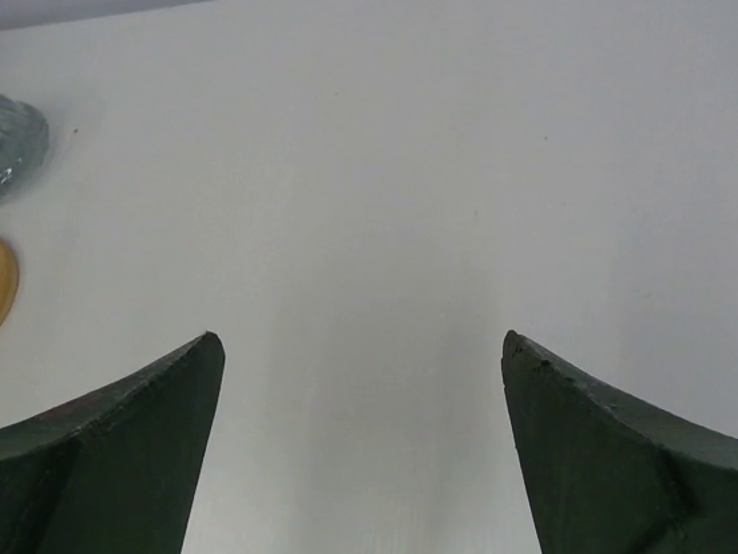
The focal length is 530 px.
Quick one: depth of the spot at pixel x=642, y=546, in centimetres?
7.3 cm.
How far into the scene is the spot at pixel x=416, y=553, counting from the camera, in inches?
11.9 in.
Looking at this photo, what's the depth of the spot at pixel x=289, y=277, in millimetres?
390 mm.
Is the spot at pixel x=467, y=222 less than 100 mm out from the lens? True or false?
False.
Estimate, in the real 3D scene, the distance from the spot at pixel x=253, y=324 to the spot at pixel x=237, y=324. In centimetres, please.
1.3 cm.
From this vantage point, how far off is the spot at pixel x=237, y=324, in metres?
0.386 m.
